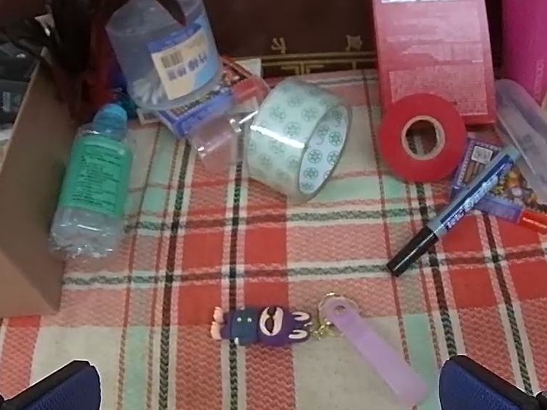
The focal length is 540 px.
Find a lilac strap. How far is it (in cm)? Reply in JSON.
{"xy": [377, 356], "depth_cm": 35.5}
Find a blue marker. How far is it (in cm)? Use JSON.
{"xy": [457, 211], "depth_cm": 38.7}
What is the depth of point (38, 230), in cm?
38.6
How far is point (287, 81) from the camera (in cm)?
39.9
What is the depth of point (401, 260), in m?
0.390
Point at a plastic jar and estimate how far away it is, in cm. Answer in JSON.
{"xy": [164, 45], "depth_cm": 41.5}
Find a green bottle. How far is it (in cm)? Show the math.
Location: (93, 186)
Edges: (63, 175), (129, 184)
Size in pixels = √((129 - 63)² + (184 - 175)²) = 67 px
Physical size ≈ 5.3 cm
Distance from the camera = focal length × physical size / size in pixels = 540 × 5.3 / 67 = 42.7 cm
